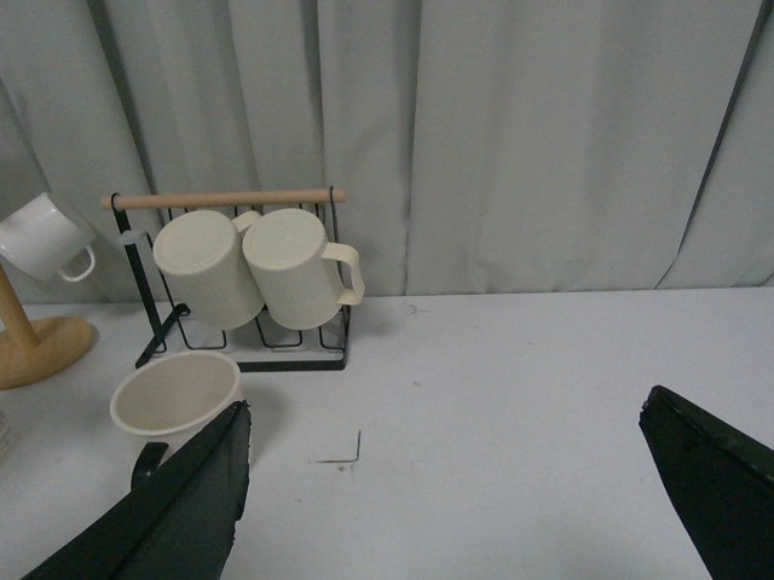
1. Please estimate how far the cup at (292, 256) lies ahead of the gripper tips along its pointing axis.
Counting only the direction the gripper points, the cup at (292, 256) is ahead of the jaw tips by 0.302m.
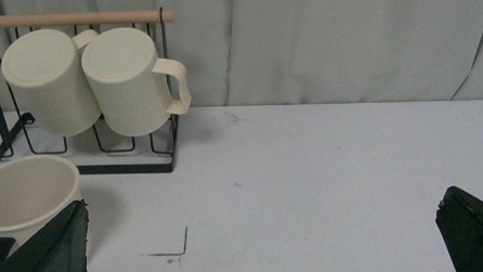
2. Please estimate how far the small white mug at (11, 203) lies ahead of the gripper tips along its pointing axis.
Counting only the direction the gripper points, the small white mug at (11, 203) is ahead of the jaw tips by 0.229m.
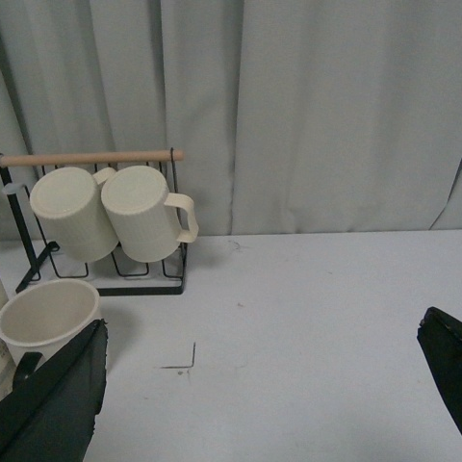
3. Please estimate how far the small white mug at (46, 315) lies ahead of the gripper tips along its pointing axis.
Counting only the direction the gripper points, the small white mug at (46, 315) is ahead of the jaw tips by 0.239m.
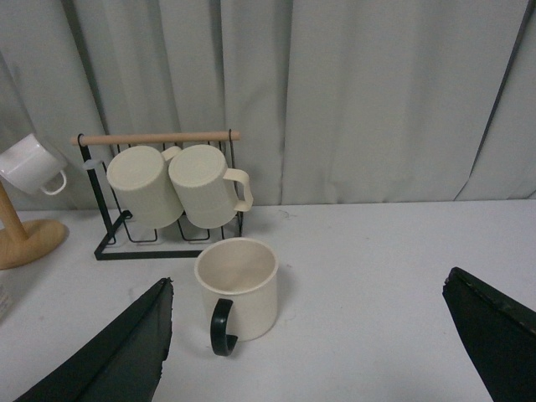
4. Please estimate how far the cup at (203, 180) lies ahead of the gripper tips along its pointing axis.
Counting only the direction the gripper points, the cup at (203, 180) is ahead of the jaw tips by 0.300m.
